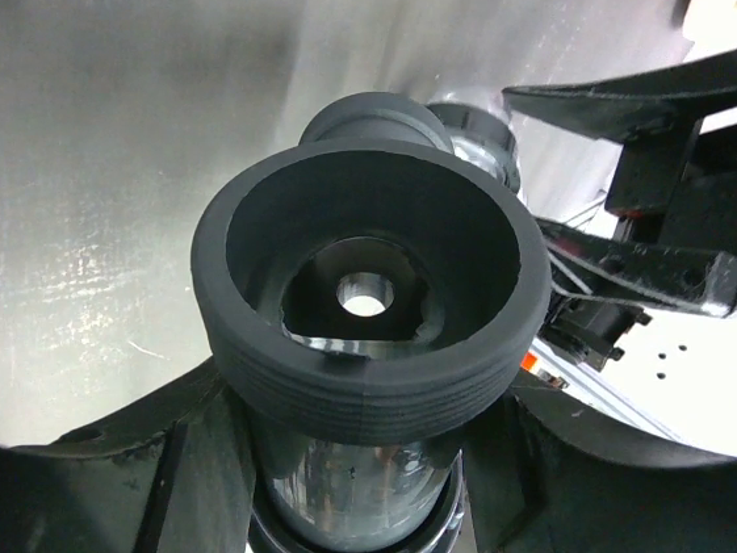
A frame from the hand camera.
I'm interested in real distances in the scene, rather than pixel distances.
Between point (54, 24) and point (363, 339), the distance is 10.8 centimeters.
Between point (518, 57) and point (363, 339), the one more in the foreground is point (363, 339).
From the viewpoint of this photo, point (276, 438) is 9.4 centimeters away.
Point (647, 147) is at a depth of 26.4 centimeters.
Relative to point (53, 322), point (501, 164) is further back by 5.0 centimeters.
